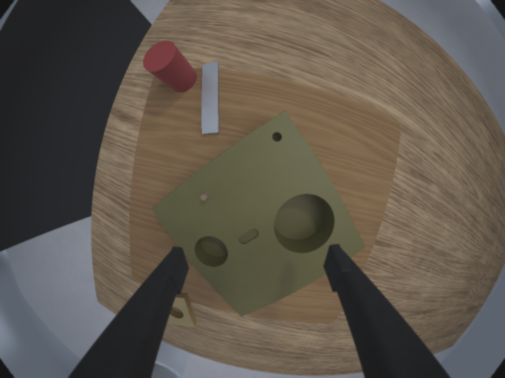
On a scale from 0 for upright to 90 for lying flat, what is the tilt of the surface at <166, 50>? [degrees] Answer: 90
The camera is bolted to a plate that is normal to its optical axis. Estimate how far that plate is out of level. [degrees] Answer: 8
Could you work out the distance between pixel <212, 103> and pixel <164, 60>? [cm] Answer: 6
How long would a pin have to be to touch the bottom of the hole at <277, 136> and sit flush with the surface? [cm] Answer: 1
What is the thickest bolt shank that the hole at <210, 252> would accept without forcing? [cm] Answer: 3
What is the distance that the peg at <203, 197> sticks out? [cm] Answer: 1
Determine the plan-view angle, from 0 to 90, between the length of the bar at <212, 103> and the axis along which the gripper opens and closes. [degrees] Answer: 89
